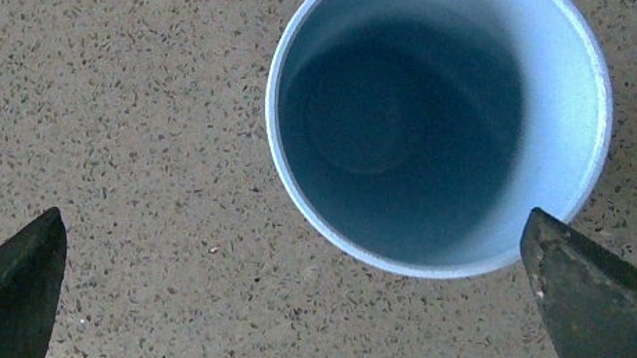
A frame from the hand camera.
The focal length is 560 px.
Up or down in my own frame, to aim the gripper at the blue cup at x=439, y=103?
Down.
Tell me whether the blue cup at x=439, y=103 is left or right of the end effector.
Right.
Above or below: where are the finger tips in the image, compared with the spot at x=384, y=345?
Above.
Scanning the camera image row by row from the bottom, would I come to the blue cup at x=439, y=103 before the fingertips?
No.
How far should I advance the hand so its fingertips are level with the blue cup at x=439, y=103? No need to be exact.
Around 0.12 metres.
